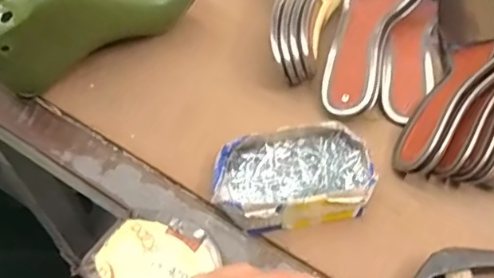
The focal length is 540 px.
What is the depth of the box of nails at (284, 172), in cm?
45.2
